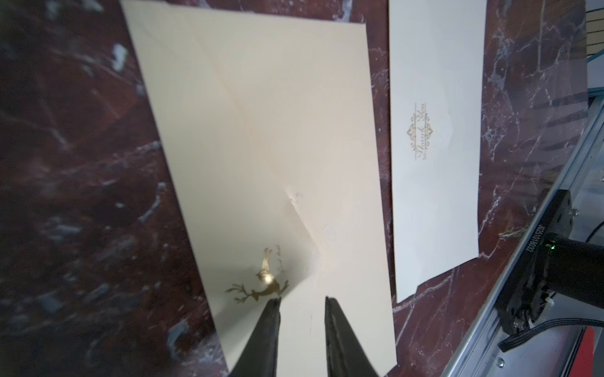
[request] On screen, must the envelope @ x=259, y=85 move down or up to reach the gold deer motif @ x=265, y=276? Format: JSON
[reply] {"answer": "down"}
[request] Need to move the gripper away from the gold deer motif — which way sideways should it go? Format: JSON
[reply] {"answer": "right"}
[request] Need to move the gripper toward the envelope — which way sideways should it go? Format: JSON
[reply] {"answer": "left"}
